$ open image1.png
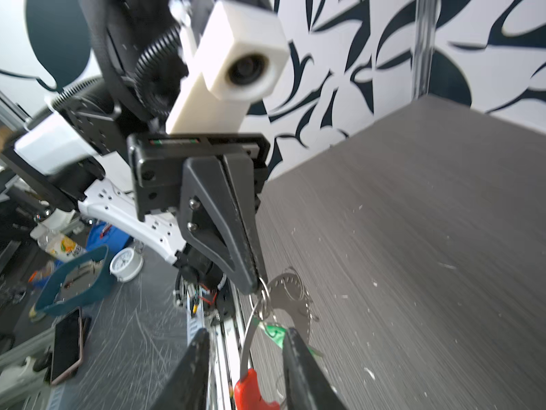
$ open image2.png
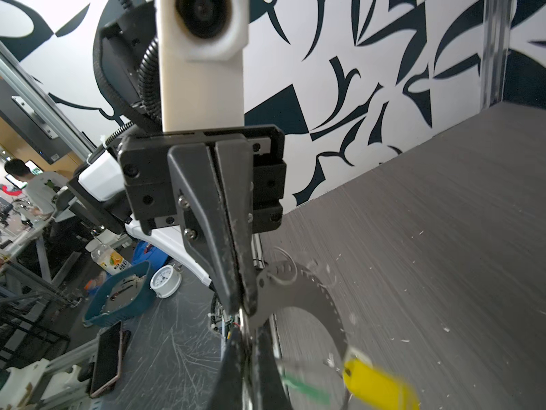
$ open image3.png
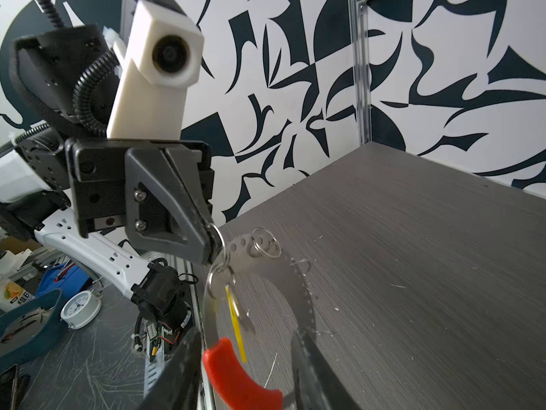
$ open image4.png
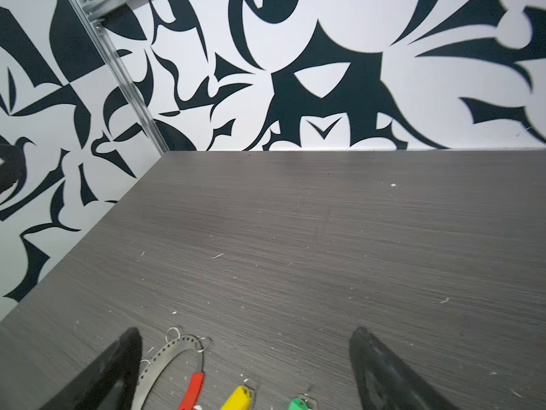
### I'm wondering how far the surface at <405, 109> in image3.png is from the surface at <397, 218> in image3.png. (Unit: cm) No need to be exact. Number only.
34

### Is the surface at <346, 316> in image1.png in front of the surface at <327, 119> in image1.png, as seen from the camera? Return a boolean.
True

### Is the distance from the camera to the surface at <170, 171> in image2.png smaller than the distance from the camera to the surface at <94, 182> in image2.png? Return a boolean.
True

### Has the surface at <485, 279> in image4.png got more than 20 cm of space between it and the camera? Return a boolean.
True

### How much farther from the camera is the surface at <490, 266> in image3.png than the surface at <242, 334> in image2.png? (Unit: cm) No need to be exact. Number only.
35

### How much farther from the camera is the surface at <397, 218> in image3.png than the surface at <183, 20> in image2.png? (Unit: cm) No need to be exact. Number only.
48

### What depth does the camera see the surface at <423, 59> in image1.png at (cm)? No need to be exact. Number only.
73

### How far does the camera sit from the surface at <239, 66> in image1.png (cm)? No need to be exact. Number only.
10

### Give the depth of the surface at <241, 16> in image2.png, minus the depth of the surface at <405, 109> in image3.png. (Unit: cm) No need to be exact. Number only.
-63

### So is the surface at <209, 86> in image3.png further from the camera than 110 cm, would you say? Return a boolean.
False

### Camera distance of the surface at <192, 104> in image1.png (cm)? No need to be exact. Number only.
13

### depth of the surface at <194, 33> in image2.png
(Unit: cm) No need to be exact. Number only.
9

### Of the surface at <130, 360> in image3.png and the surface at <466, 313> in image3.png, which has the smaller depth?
surface at <466, 313> in image3.png

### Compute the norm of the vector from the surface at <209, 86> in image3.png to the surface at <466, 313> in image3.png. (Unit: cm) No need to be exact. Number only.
70

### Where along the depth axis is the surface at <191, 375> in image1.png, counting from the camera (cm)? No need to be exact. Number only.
7

